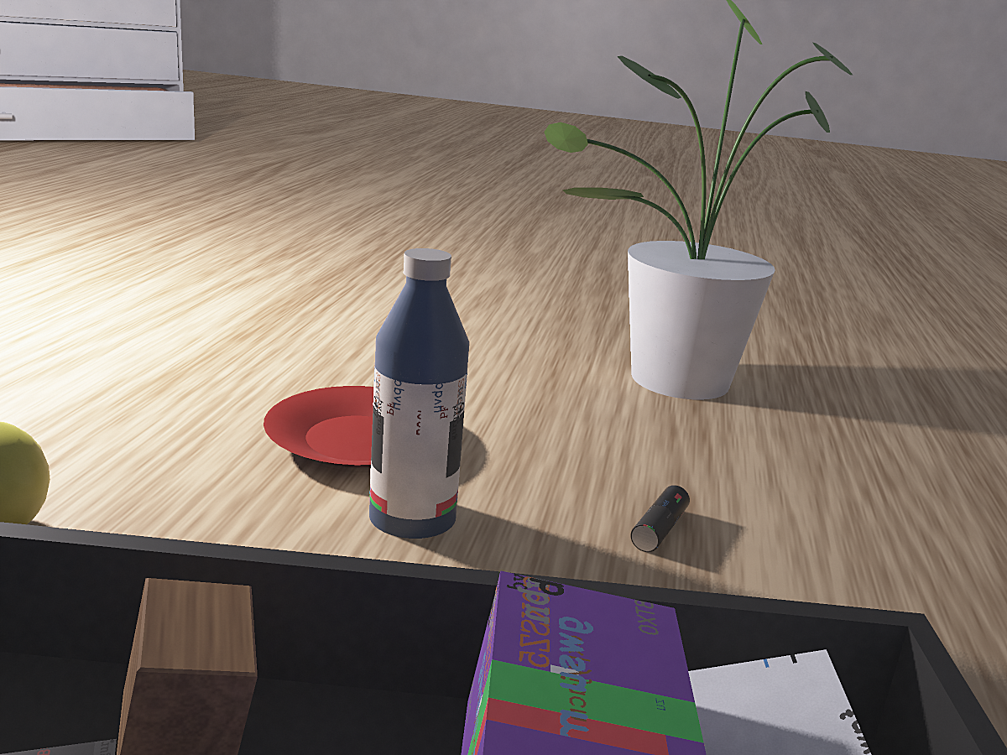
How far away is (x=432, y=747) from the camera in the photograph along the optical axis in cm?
46.1

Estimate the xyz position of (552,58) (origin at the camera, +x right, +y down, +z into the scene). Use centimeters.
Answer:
(17.0, -110.8, 325.5)

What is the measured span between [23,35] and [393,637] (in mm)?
1846

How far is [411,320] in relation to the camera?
593mm

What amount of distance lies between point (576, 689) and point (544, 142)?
2333mm

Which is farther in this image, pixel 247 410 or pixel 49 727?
pixel 247 410

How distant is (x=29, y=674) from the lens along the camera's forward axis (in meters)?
0.483

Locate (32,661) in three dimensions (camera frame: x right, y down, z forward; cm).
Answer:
(-24.7, 14.9, 49.2)

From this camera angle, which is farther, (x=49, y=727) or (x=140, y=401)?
(x=140, y=401)

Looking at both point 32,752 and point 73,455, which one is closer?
point 32,752

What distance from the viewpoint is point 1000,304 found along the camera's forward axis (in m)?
1.357

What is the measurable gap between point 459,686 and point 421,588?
6.3 centimetres

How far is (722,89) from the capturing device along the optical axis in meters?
3.178

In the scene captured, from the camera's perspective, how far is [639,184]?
2.048m

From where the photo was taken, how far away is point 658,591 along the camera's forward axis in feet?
1.558

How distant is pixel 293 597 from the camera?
476 millimetres

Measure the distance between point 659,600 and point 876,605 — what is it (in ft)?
0.738

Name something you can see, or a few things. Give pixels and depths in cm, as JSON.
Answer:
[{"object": "block", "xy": [189, 670], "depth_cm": 36.0}]
